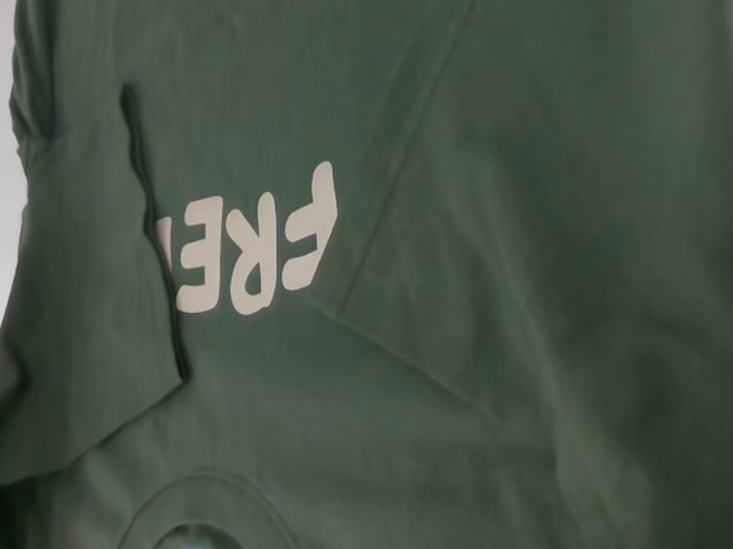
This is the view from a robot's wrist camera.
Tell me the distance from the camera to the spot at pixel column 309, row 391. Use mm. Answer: Maybe 297 mm.
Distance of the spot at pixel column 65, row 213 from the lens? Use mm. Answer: Roughly 462 mm.
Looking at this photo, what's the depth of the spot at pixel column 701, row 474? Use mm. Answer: About 188 mm from the camera.
